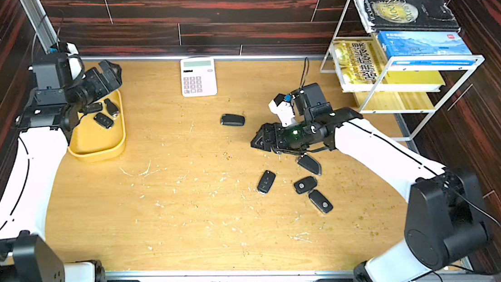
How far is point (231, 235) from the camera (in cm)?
84.3
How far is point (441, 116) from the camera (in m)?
0.915
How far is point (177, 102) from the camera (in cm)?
111.2
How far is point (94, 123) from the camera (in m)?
1.053
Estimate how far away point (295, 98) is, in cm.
74.4
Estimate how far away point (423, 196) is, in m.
0.444
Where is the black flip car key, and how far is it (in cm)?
(100, 119), 104.4 cm
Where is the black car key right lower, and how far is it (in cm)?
(326, 206), 87.7 cm
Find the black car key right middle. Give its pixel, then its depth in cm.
(302, 185), 91.1 cm
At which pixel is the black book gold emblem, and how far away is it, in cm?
(380, 10), 85.4 cm
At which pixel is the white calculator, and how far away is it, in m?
(198, 74), 1.161 m
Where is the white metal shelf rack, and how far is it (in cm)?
(397, 49), 76.6 cm
